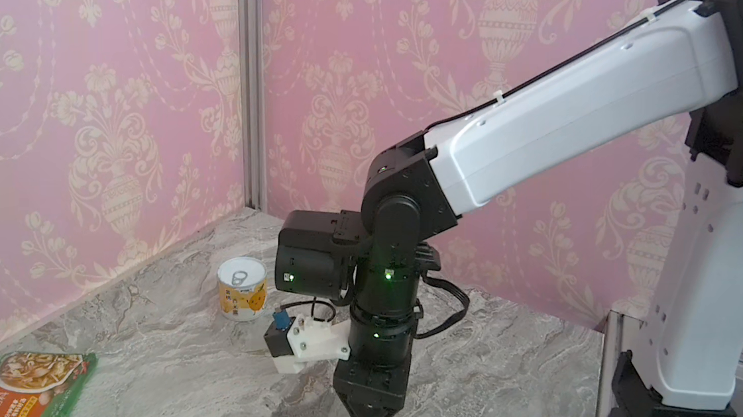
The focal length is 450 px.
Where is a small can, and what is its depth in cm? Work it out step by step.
Pixel: (242, 275)
Edges: (242, 257), (242, 320)
Span in the image = 320 - 257 = 63 px
Actual span ≈ 9.1 cm
Distance = focal length * actual span / span in the image = 450 * 9.1 / 63 = 65.0 cm
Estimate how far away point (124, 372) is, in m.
0.593
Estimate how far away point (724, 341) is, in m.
0.342
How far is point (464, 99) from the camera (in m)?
0.732
